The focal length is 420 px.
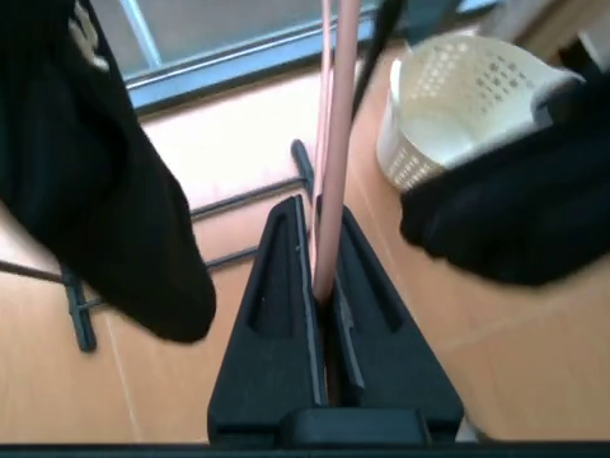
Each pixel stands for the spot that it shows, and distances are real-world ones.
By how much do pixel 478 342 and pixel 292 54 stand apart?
93.6cm

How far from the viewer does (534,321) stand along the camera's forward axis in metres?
1.150

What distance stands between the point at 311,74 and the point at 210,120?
1.040 feet

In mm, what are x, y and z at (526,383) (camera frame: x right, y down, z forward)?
(588, 411, 1125)

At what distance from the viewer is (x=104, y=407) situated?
103.6cm

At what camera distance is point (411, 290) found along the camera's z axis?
1.115 meters

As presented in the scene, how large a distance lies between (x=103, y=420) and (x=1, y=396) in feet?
0.897

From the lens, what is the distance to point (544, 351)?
3.747 ft

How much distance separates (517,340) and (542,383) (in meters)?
0.127

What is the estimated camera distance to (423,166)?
92.4 centimetres

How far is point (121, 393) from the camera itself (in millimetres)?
1045

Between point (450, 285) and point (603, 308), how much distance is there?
441mm

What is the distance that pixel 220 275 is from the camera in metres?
1.089

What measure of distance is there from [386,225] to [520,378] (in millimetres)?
538

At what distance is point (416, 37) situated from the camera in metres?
1.287

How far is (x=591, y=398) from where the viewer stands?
1.134m

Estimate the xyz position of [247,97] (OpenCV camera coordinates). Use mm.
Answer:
(-160, -363, 1130)

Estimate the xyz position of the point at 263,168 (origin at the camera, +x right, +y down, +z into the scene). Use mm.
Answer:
(-112, -162, 1104)
